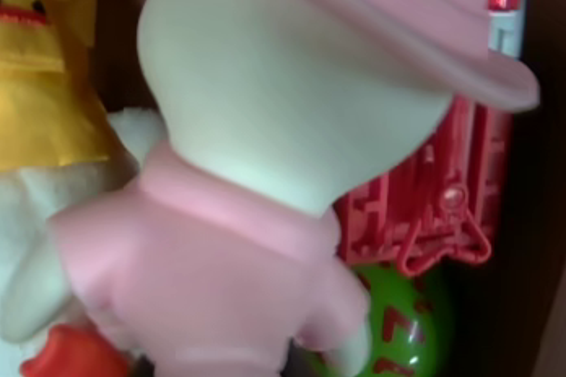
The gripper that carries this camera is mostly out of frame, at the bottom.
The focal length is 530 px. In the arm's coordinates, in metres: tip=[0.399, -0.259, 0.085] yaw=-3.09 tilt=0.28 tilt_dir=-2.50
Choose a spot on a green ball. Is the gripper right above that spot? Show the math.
Green ball: pixel (410, 311)
Where the gripper would land: (224, 360)
Gap right in the image ≈ 0.060 m
Gap up in the image ≈ -0.018 m (as if seen from straight overhead; perspective puts the point's pixel above the landing spot)
Image right, in the arm's axes = (cos(yaw), sin(yaw)) = (cos(-3.09), sin(-3.09)) = (-0.999, -0.052)
Image up, in the arm's axes = (-sin(yaw), cos(yaw)) = (0.052, -0.999)
Move = gap right × image right + gap up × image up = 0.060 × (-0.999, -0.052) + (-0.018) × (0.052, -0.999) = (-0.061, 0.015) m
Target = tip + move = (0.399, -0.259) + (-0.061, 0.015) = (0.338, -0.244) m
Distance to move = √((-0.061)² + 0.015²) = 0.063 m
Lined up (within 0.02 m)? 0.063 ≥ 0.02, so no
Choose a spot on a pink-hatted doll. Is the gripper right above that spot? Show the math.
Pink-hatted doll: pixel (171, 259)
Where the gripper would land: (224, 360)
Gap right in the image ≈ -0.009 m
Gap up in the image ≈ 0.020 m
Image right, in the arm's axes = (cos(yaw), sin(yaw)) = (cos(-3.09), sin(-3.09)) = (-0.999, -0.052)
Image up, in the arm's axes = (-sin(yaw), cos(yaw)) = (0.052, -0.999)
Move = gap right × image right + gap up × image up = -0.009 × (-0.999, -0.052) + 0.020 × (0.052, -0.999) = (0.010, -0.020) m
Target = tip + move = (0.399, -0.259) + (0.010, -0.020) = (0.409, -0.279) m
Distance to move = √(0.010² + (-0.020)²) = 0.022 m
Lined up (within 0.02 m)? 0.022 ≥ 0.02, so no
